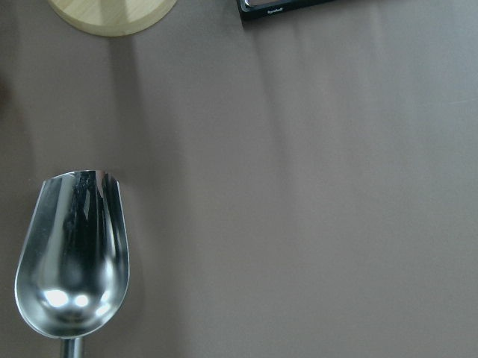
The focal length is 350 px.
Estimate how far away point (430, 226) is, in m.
0.345
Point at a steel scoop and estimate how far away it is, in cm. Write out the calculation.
Location: (72, 277)
Edges: (57, 337), (99, 171)
Span in the image = sqrt((99 - 57)^2 + (337 - 171)^2) = 171 px
Actual span: about 14.6 cm
Distance = focal length * actual span / span in the image = 350 * 14.6 / 171 = 29.9 cm
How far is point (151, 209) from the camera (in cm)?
33.9
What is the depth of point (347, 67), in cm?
35.1
